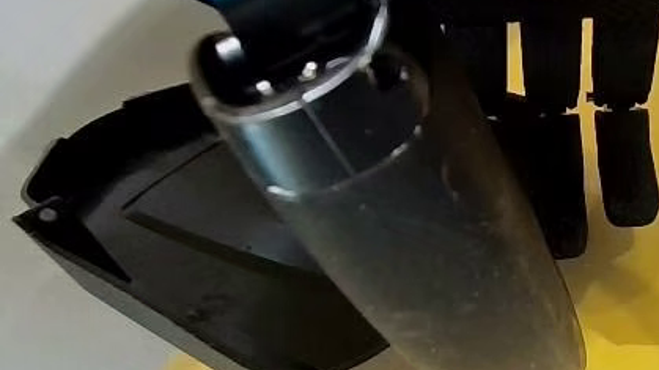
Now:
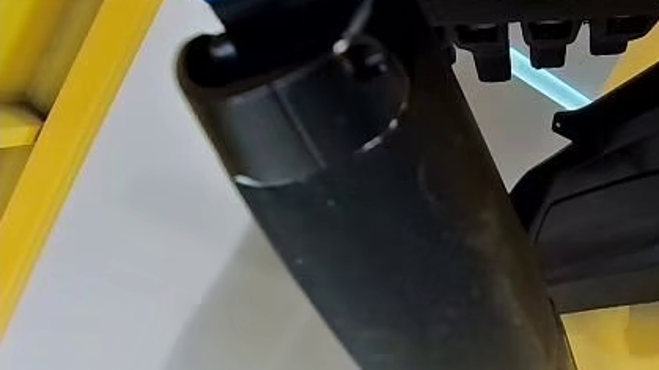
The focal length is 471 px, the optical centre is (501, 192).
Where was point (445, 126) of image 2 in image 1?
on the gripper
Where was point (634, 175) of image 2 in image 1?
hidden
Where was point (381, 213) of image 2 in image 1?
on the gripper
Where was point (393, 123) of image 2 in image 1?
on the gripper
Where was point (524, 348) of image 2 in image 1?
on the gripper
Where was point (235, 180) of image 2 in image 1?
on the gripper
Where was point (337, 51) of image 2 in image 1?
on the gripper
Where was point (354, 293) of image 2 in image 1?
on the gripper
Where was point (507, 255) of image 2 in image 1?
on the gripper
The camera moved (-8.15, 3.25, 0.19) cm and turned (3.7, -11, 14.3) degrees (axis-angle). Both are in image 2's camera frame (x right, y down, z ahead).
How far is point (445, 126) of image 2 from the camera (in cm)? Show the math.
Match in image 1: it moves with the camera, so can't triangulate
Depth ~ 6.3 cm
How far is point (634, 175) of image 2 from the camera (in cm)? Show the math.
Match in image 1: hidden, so can't triangulate
Depth ~ 29.0 cm
